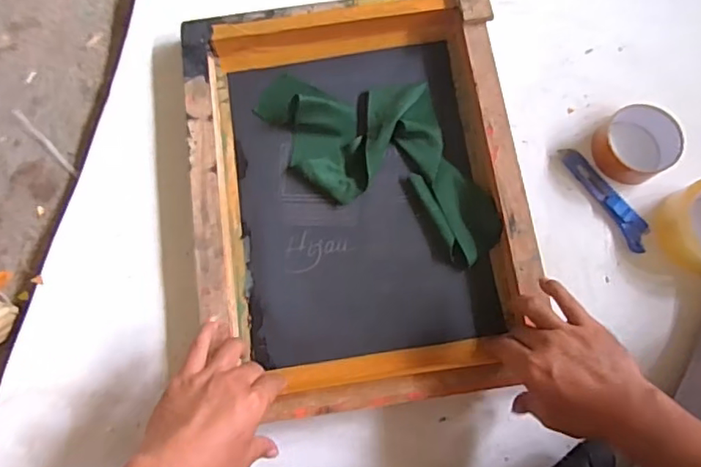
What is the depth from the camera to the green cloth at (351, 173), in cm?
65.8
